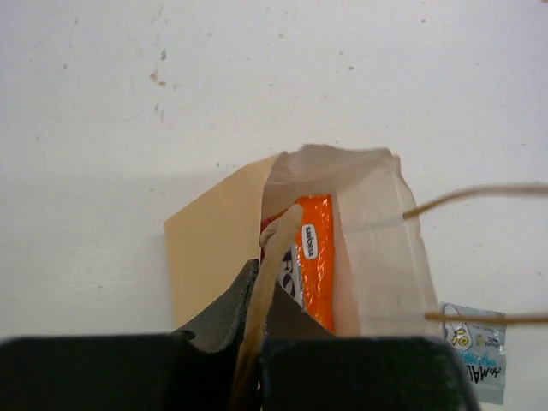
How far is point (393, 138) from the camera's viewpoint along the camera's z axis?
0.46 meters

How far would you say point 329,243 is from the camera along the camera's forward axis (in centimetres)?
23.4

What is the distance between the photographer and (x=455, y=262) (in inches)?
17.13

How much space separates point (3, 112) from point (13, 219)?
0.11m

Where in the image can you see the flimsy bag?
(214,248)

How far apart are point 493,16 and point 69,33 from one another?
27.18 inches

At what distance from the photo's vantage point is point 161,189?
35.9cm

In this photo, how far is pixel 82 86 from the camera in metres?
0.37

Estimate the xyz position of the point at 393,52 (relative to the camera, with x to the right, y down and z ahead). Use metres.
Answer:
(0.176, -0.240, 0.510)

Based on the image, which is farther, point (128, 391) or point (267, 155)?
point (267, 155)

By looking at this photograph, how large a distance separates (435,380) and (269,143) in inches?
15.41

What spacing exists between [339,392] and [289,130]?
0.41 metres

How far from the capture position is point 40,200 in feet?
1.06

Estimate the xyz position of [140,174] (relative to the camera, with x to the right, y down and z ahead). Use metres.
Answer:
(-0.149, -0.037, 0.357)

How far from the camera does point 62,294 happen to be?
30.7 centimetres

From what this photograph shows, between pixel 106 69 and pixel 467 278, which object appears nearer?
pixel 106 69

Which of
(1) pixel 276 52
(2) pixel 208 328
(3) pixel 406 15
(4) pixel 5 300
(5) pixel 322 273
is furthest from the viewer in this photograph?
(3) pixel 406 15

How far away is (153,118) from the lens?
0.38 m
